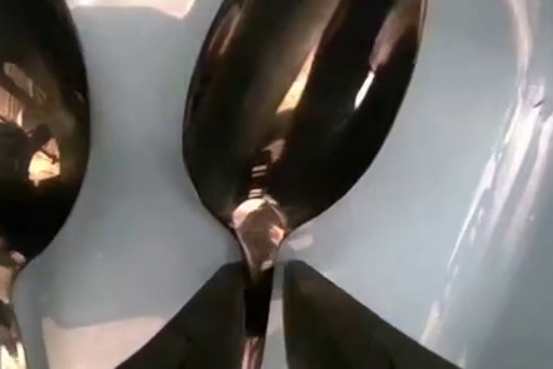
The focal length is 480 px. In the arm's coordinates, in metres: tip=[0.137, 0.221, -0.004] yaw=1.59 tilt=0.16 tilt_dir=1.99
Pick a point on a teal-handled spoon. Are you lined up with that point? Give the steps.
Teal-handled spoon: at (300, 74)
Where the gripper would land: (254, 283)
Error right in the picture ~ 0.006 m
Error up in the picture ~ 0.046 m
Picture right, in the arm's axes = (cos(yaw), sin(yaw)) = (cos(1.59), sin(1.59)) = (-0.019, 1.000)
Picture up, in the arm's axes = (-sin(yaw), cos(yaw)) = (-1.000, -0.019)
Move = error right * picture right + error up * picture up = 0.006 * (-0.019, 1.000) + 0.046 * (-1.000, -0.019) = (-0.046, 0.005) m
Target = tip + move = (0.137, 0.221) + (-0.046, 0.005) = (0.091, 0.226) m
Distance to move = sqrt((-0.046)**2 + 0.005**2) = 0.046 m
Lined up (within 0.02 m)? 0.046 >= 0.02, so no
